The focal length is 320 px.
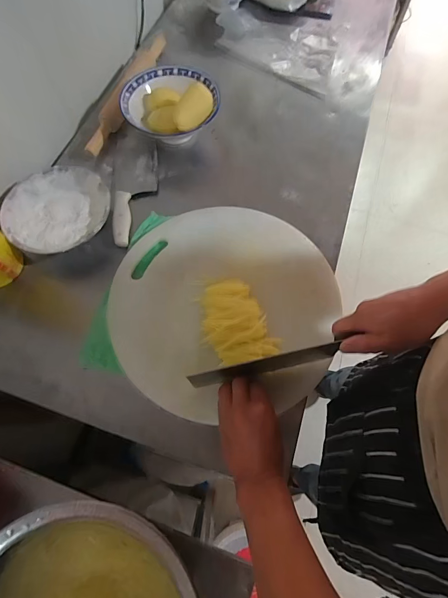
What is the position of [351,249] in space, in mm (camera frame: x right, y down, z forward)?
(680, -266, 1700)

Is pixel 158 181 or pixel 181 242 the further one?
pixel 158 181

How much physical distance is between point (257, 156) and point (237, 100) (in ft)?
0.54

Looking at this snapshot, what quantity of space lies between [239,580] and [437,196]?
6.820 ft

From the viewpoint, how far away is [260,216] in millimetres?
587

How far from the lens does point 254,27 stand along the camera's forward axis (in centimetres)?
84.2

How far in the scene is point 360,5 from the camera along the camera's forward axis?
894mm

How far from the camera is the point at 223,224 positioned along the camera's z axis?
0.58 metres

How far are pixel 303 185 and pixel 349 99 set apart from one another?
0.28m

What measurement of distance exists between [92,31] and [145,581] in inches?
48.76

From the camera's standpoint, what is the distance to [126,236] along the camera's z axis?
0.56 metres

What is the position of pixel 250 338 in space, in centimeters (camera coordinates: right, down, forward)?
(3.9, 6.0, 48.0)

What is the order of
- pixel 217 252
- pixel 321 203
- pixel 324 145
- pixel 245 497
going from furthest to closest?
pixel 324 145, pixel 321 203, pixel 217 252, pixel 245 497

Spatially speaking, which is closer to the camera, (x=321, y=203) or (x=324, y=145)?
(x=321, y=203)

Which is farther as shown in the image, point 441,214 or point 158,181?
point 441,214

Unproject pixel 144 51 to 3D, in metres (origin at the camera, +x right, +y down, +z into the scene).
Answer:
(-0.189, -0.591, 0.761)

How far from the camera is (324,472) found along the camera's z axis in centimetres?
53.0

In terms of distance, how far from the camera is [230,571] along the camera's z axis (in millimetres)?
467

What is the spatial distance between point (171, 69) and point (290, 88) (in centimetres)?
27.9

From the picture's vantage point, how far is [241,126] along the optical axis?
70.3cm

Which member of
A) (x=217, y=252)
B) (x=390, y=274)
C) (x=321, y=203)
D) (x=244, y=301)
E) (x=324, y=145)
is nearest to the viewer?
(x=244, y=301)

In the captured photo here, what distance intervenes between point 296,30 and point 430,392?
3.134 feet

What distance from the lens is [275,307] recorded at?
511mm
